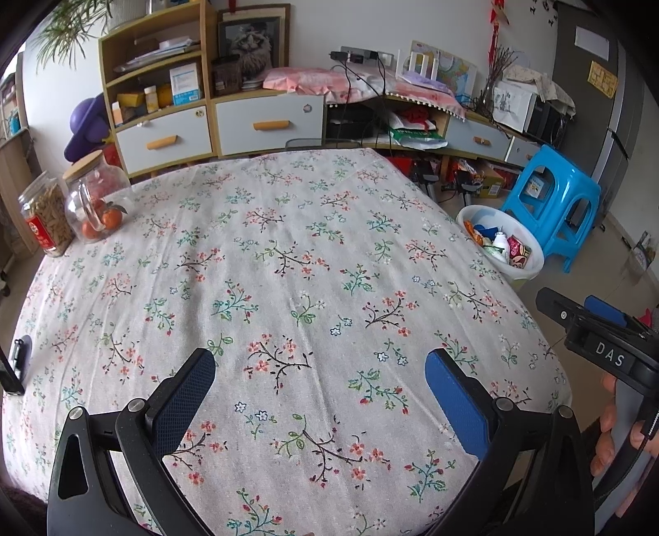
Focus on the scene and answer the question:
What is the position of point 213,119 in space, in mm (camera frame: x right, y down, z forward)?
(-376, -541, 687)

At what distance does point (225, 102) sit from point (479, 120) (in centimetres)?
110.4

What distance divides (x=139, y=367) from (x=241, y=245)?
18.5 centimetres

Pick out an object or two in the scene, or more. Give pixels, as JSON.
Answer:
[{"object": "glass jar", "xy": [97, 198]}]

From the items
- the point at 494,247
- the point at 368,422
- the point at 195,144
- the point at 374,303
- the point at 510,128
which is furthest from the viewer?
the point at 510,128

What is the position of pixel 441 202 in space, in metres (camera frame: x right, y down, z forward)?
(0.535, -0.337, 1.017)

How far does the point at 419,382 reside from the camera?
7.69 inches

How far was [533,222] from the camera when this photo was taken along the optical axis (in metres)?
0.790

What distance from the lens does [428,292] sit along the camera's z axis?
26.3 centimetres

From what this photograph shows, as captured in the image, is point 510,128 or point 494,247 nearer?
point 494,247

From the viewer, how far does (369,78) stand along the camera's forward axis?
0.743m

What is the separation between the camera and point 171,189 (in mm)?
387

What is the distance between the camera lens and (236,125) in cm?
72.6

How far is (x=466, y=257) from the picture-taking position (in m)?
0.305

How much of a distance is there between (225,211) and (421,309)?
0.968 ft

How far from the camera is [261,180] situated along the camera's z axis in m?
0.407

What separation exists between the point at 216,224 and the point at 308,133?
26.29 inches
